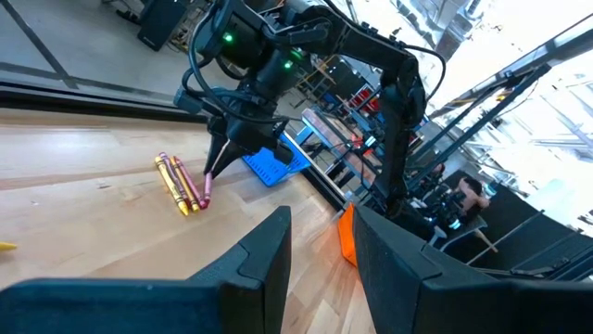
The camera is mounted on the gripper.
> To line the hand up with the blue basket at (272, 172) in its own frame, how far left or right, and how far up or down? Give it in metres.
Left 0.059 metres; down 0.138 metres.
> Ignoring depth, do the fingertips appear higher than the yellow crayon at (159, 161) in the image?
No.
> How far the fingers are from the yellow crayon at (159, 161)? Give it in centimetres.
33.3 centimetres.
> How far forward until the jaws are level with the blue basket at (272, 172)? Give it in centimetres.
42.4 centimetres.
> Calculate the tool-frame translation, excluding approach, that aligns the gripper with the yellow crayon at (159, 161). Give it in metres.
Left 0.189 metres; down 0.066 metres.
